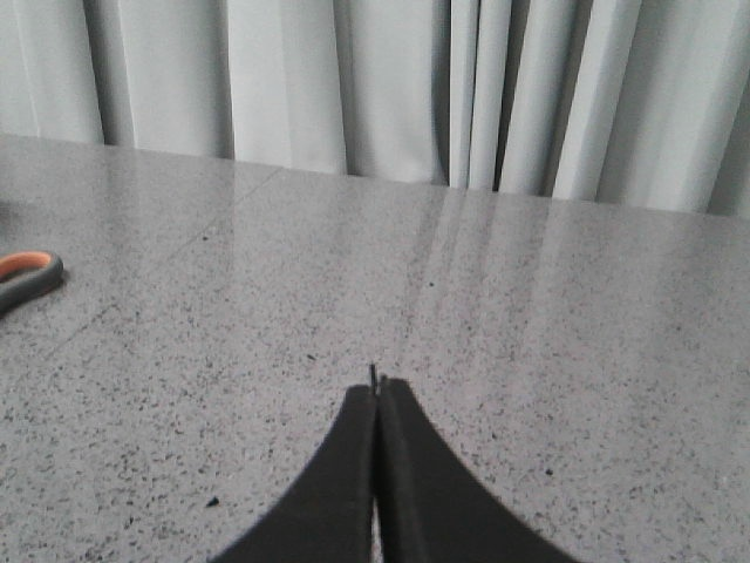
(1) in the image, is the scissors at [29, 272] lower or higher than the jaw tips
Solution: higher
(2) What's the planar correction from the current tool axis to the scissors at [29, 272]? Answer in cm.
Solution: left: 21 and down: 6
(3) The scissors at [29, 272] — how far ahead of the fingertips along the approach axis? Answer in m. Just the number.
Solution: 0.24
